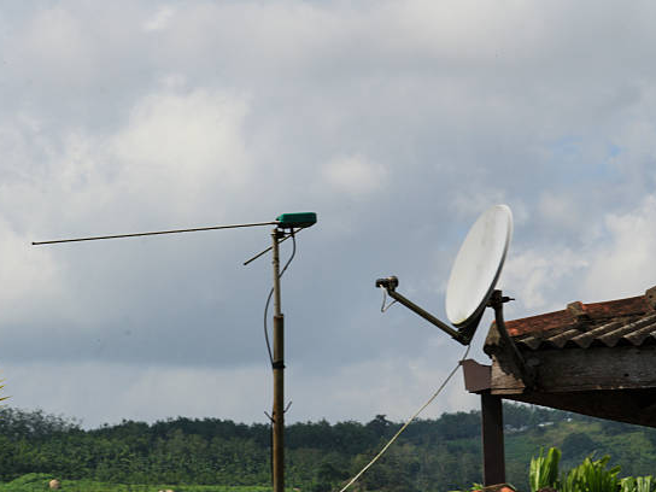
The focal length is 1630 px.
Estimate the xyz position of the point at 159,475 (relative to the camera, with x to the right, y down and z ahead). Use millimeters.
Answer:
(-6365, 8692, 61505)

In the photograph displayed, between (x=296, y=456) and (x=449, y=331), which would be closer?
(x=449, y=331)

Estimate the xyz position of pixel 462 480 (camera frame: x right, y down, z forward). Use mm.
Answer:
(5970, 10415, 72291)

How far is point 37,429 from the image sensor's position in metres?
64.7

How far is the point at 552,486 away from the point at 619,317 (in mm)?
4458

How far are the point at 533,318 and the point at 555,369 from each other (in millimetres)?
1178

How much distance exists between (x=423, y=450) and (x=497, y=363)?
224 feet

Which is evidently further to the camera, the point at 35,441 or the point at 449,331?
the point at 35,441

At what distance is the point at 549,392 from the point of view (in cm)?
1176

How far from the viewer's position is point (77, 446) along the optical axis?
63580 mm

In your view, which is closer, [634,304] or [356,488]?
[634,304]

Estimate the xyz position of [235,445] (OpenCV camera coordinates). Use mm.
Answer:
(-3738, 8088, 65903)

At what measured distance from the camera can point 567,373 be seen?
11460 mm

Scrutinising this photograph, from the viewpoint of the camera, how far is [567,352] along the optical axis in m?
11.5

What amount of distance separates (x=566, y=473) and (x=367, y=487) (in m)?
54.0

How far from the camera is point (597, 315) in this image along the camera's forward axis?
495 inches

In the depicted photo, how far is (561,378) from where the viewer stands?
1149 cm

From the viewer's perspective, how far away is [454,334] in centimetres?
1155

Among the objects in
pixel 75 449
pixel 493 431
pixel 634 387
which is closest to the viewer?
pixel 634 387

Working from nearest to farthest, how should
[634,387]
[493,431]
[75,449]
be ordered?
[634,387], [493,431], [75,449]

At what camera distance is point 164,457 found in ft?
208

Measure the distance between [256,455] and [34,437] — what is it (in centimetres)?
886

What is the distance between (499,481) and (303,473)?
53.1 metres
